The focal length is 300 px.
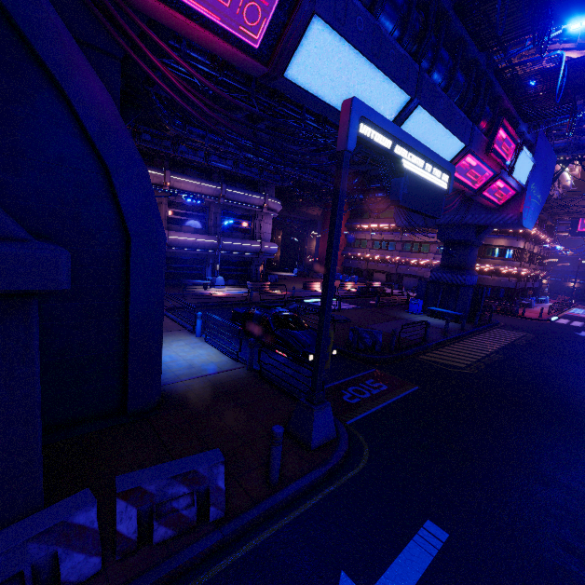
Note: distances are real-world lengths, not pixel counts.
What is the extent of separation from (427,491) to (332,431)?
2114mm

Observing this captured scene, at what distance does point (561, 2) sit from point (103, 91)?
11971 centimetres

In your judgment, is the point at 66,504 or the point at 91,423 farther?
the point at 91,423

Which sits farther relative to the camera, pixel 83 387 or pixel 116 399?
pixel 116 399

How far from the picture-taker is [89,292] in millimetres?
6216

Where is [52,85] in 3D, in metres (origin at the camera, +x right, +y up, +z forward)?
(-4.27, 3.69, 5.31)

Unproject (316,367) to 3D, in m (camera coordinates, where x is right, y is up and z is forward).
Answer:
(0.53, -1.68, 6.66)

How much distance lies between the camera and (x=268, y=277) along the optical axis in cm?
3607

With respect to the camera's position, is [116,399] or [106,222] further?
[116,399]

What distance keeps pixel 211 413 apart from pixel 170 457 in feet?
5.56

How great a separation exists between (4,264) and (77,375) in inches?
168

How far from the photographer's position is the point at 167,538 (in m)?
4.16

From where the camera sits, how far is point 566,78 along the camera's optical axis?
12.5m

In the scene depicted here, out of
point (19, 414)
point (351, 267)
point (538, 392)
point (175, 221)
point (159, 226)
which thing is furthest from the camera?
point (351, 267)

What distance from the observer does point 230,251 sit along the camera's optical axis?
94.5 ft

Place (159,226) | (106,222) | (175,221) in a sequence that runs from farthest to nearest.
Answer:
(175,221) → (159,226) → (106,222)

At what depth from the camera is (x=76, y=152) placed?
18.7ft

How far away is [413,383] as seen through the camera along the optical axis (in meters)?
10.9

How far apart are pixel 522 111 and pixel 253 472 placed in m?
21.7

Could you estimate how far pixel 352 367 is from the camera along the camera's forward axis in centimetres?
1188

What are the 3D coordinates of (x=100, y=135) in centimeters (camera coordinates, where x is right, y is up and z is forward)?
(-363, 296, 563)

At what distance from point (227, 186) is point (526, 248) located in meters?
34.4

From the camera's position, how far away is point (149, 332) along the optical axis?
6846 mm
